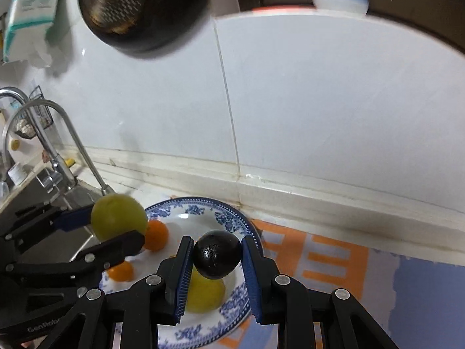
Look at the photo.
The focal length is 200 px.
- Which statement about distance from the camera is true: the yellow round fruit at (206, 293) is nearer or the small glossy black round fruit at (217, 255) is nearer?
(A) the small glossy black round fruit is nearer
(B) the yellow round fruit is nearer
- A
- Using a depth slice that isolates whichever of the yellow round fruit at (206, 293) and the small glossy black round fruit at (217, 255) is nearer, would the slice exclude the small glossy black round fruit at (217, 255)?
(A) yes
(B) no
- B
